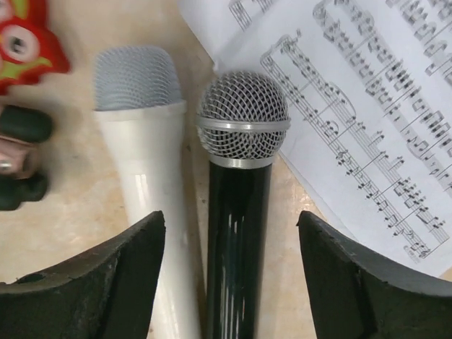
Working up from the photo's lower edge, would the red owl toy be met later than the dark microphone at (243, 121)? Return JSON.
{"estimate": "yes"}
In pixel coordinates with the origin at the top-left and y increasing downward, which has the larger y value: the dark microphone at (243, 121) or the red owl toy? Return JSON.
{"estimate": "the dark microphone"}
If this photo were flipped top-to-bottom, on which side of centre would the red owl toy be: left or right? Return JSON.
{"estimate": "left"}
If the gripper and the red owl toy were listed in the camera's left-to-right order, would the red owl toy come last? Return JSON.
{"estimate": "no"}
